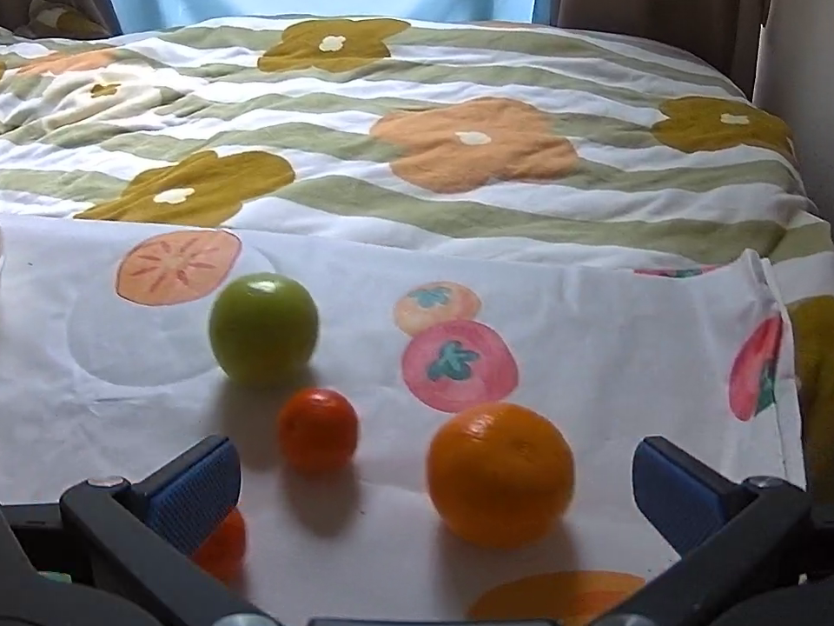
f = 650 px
Q1. If the orange at column 498, row 459 drifted to the right in the image and the green fruit at column 261, row 314 didn't move, would the two get closer horizontally?
[A] no
[B] yes
A1. [A] no

Q2. If the green fruit at column 261, row 314 were knocked directly away from the orange at column 498, row 459, would it slide toward the left or right edge of the picture?
[A] right
[B] left
A2. [B] left

